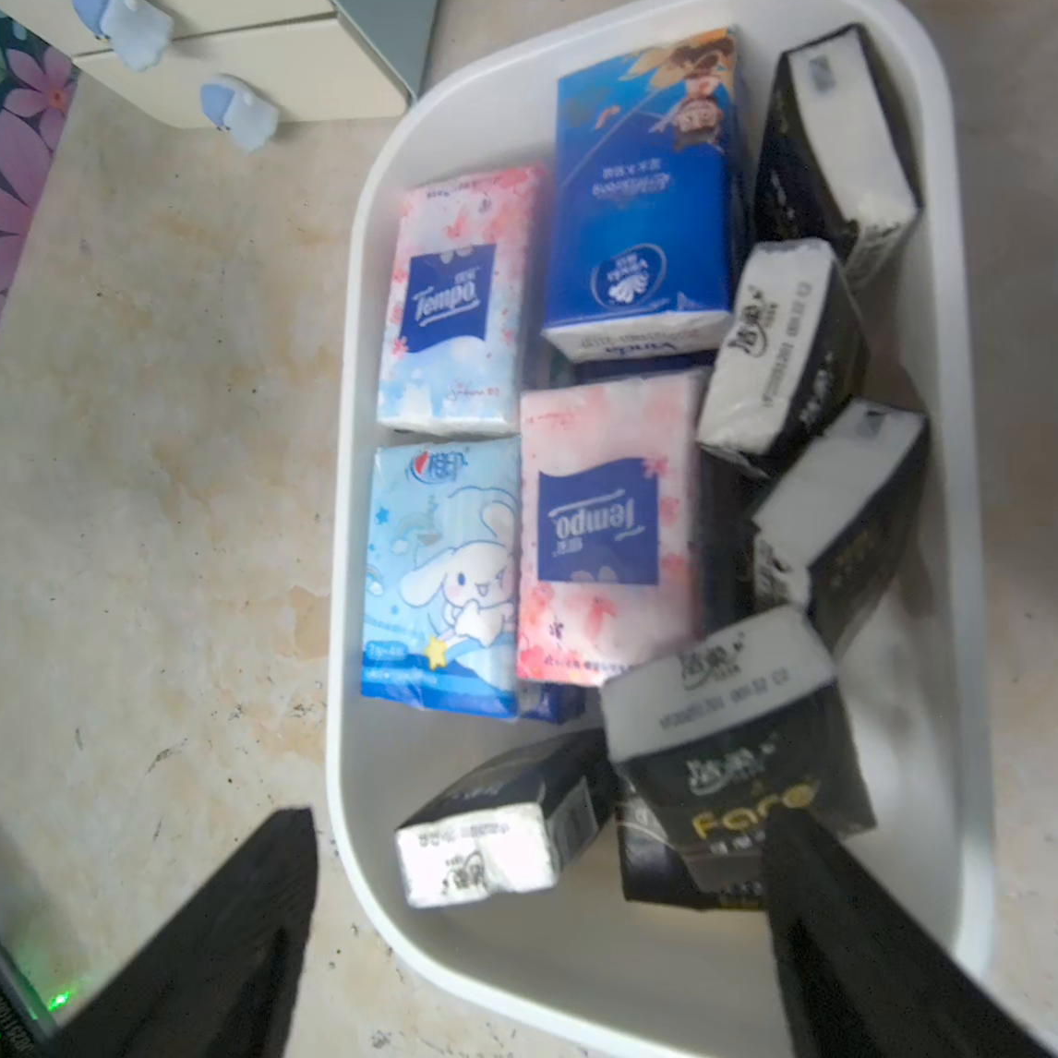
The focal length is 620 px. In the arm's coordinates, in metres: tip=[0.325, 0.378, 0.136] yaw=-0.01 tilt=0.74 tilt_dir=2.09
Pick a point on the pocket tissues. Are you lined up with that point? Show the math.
Pocket tissues: pixel (609, 524)
Spot straight below the gripper: (668, 717)
Gap right in the image ≈ 0.000 m
Gap up in the image ≈ 0.052 m
Image right, in the arm's axes = (cos(yaw), sin(yaw)) = (cos(-0.01), sin(-0.01)) = (1.000, -0.010)
Image up, in the arm's axes = (-sin(yaw), cos(yaw)) = (0.010, 1.000)
Move = gap right · image right + gap up · image up = 0.000 · (1.000, -0.010) + 0.052 · (0.010, 1.000) = (0.001, 0.052) m
Target = tip + move = (0.325, 0.378) + (0.001, 0.052) = (0.326, 0.430) m
Distance to move = √(0.001² + 0.052²) = 0.052 m
Lined up (within 0.02 m)? 0.052 ≥ 0.02, so no
